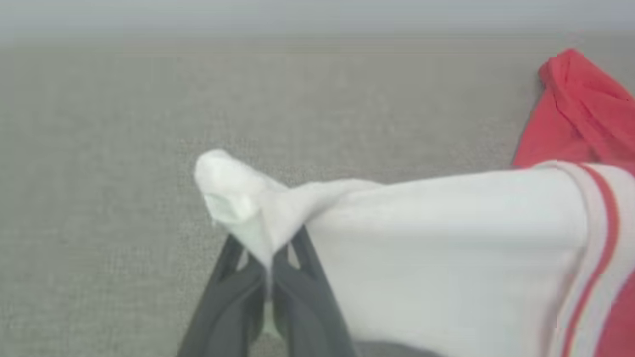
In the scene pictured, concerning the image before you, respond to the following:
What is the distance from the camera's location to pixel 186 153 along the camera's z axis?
0.28 m

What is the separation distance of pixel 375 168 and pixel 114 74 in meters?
0.23

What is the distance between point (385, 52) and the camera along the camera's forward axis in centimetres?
38.3

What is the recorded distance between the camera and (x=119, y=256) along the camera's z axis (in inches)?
9.19

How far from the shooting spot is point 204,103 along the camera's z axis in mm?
317

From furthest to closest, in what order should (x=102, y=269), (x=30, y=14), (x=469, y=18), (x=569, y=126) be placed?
(x=469, y=18), (x=30, y=14), (x=569, y=126), (x=102, y=269)

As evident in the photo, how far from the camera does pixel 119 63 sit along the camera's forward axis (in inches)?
13.48

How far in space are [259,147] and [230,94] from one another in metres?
0.06

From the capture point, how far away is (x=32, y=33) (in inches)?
19.53

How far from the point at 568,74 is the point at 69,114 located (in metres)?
0.39

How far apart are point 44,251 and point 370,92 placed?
25.9cm

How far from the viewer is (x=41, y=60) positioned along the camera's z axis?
1.110 feet

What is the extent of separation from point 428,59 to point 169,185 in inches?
9.93

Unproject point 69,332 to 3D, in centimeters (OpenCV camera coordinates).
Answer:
(-13.2, 8.2, 20.6)

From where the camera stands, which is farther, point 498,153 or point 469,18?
point 469,18

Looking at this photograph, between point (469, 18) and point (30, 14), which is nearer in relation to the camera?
point (30, 14)

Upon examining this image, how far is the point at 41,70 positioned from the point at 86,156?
118mm

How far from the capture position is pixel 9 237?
23.3 centimetres

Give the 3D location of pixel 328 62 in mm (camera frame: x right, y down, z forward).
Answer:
(9, -102, 366)

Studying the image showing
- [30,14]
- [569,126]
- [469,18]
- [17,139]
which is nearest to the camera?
[17,139]

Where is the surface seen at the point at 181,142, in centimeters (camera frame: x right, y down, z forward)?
(-9.7, -2.6, 29.0)

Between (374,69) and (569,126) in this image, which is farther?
(374,69)

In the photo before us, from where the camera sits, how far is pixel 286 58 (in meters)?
0.36
